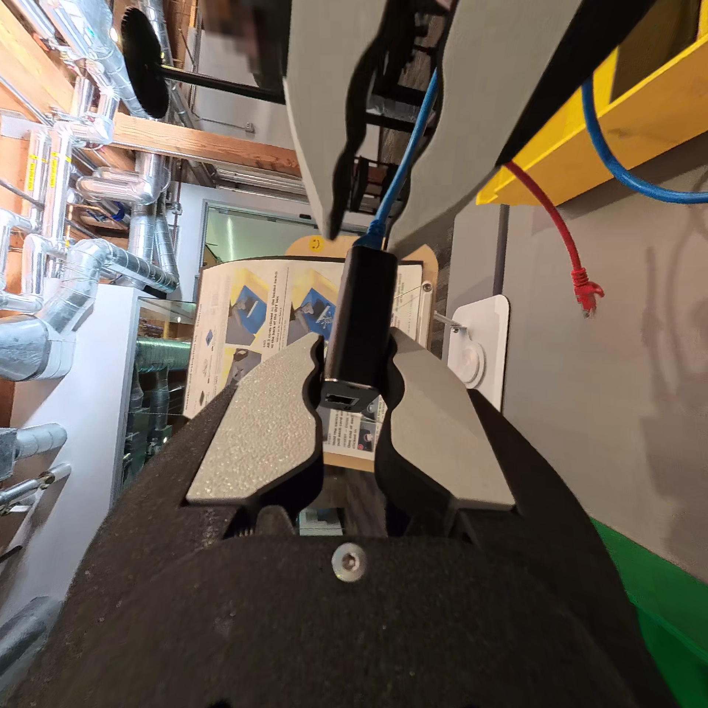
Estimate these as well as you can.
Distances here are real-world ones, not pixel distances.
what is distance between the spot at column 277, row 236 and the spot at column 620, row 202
roughly 446.5 centimetres
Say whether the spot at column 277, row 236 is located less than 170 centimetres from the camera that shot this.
no
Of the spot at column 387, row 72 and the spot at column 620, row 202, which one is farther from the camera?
the spot at column 387, row 72
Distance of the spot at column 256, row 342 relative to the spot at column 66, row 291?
roughly 265.3 centimetres
